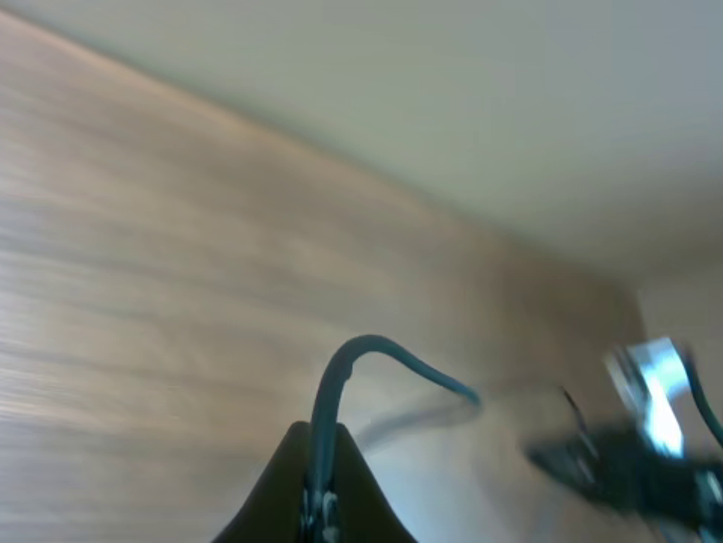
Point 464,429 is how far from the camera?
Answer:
25.4 in.
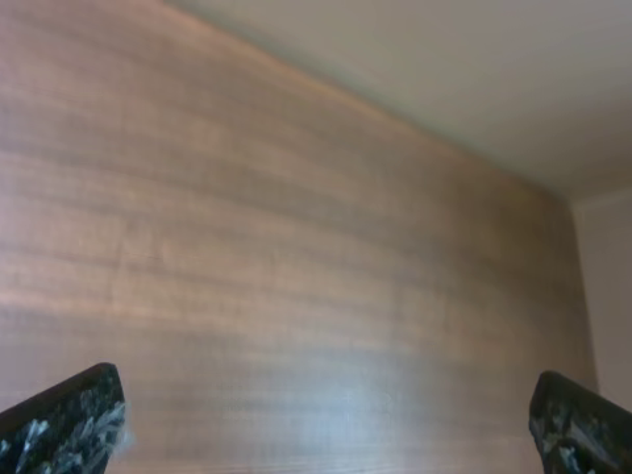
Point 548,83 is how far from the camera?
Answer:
24.6 in.
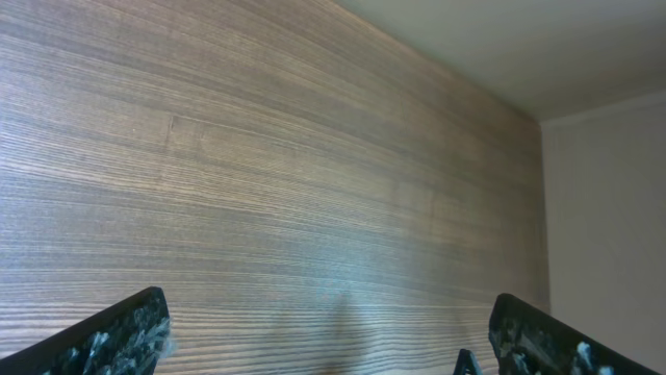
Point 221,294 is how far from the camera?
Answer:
16.4 in.
